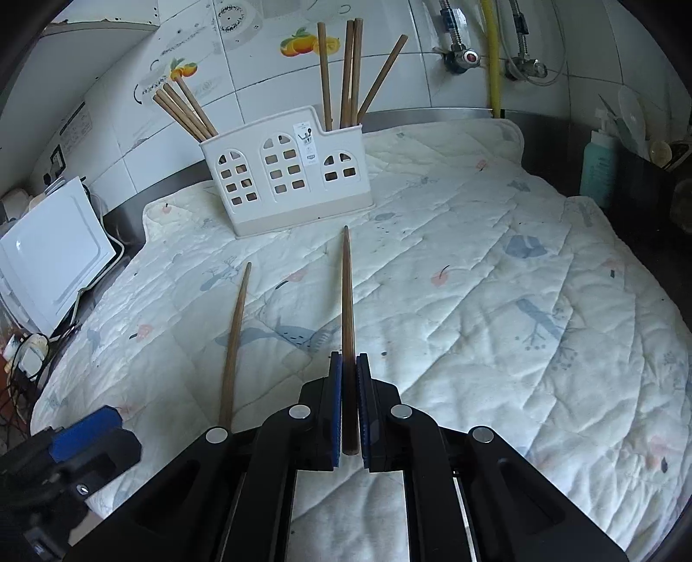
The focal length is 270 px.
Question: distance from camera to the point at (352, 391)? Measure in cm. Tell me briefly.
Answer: Maybe 11.3 centimeters.

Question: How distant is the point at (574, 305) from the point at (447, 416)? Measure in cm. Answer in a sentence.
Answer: It comes to 13.1 centimeters.

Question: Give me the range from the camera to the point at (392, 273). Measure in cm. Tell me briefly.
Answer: Roughly 21.4 centimeters.

